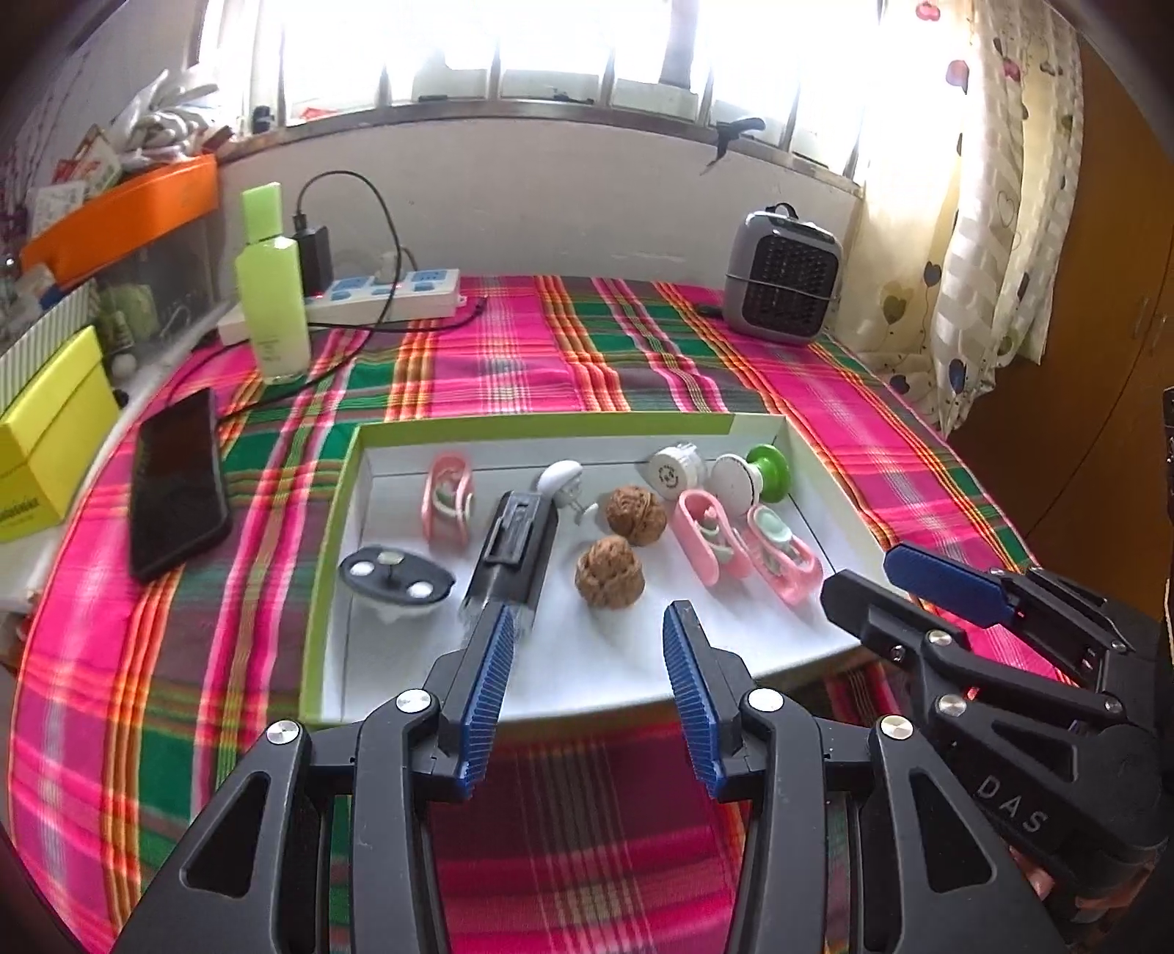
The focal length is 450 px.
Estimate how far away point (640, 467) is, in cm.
25.4
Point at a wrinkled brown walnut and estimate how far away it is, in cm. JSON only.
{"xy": [609, 574], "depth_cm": 17.1}
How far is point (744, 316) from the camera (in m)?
0.406
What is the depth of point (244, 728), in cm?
12.4
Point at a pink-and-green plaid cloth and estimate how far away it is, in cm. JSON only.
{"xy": [605, 813], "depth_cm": 13.0}
